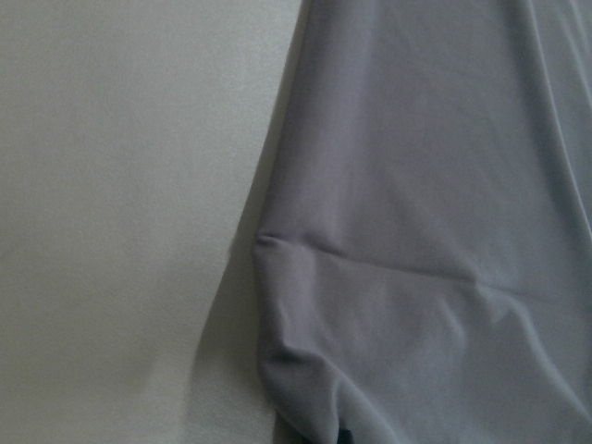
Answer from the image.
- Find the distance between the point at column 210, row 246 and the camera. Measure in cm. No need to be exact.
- Close to 17 cm.
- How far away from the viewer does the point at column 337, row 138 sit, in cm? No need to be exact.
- The depth is 20 cm.
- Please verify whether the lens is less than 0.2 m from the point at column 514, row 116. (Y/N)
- N
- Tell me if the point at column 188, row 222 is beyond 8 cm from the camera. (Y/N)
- Y
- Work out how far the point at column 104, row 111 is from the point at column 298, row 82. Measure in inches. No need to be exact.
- Just about 3 in.
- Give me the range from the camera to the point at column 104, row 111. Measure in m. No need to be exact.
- The camera is 0.15 m from the point at column 104, row 111.
